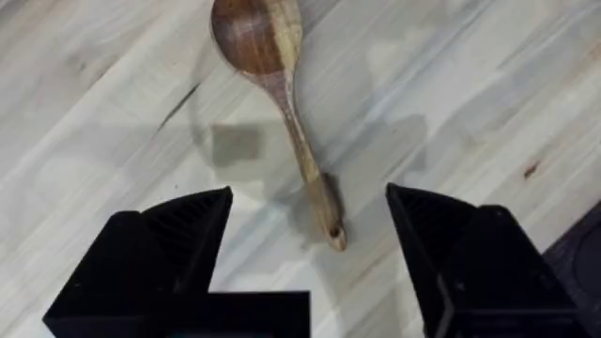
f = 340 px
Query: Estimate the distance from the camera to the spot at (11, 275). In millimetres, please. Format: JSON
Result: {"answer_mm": 296}
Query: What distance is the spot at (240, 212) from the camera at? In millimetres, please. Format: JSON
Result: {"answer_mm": 307}
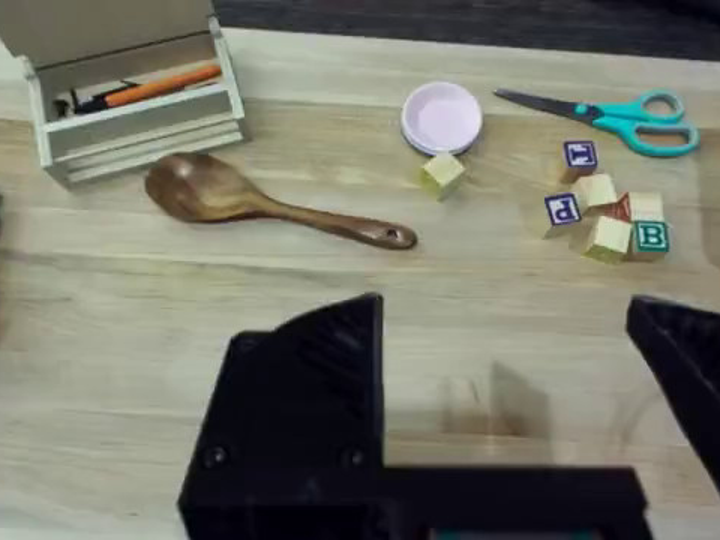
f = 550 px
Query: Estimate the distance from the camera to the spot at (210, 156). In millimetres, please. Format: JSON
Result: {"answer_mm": 534}
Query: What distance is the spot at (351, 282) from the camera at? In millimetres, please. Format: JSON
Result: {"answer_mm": 506}
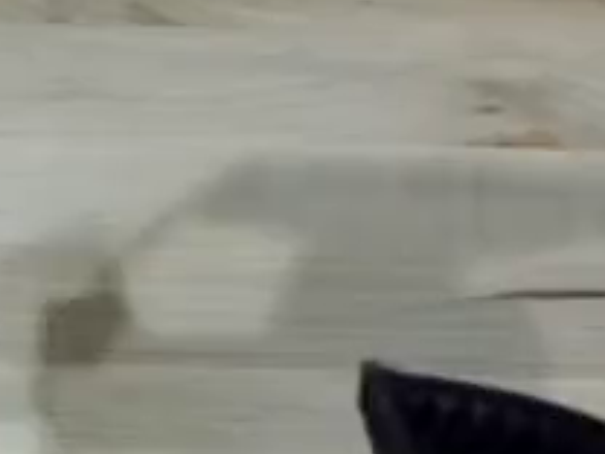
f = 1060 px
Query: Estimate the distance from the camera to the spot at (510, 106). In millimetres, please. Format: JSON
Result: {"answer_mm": 451}
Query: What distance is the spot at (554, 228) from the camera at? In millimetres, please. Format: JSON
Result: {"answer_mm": 452}
